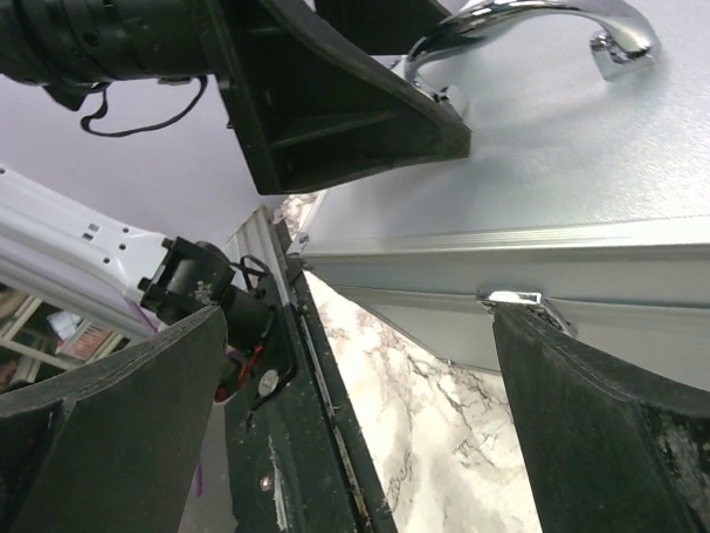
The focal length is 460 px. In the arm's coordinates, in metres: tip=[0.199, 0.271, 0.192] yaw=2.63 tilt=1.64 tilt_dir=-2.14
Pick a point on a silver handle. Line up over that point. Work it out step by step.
Silver handle: pixel (627, 43)
Where the gripper would land: (400, 344)
Offset right in the picture ≈ 0.109 m
Offset up in the picture ≈ 0.062 m
Picture right, in the arm's axes = (cos(yaw), sin(yaw)) = (cos(2.63), sin(2.63)) = (-0.872, 0.490)
Picture up, in the arm's axes = (-sin(yaw), cos(yaw)) = (-0.490, -0.872)
Move = offset right * picture right + offset up * picture up = 0.109 * (-0.872, 0.490) + 0.062 * (-0.490, -0.872) = (-0.125, -0.001) m
Goal = tip + move = (0.199, 0.271) + (-0.125, -0.001) = (0.074, 0.270) m
Length of the move = sqrt((-0.125)^2 + (-0.001)^2) = 0.125 m
Already lined up (within 0.02 m)? 0.125 >= 0.02, so no
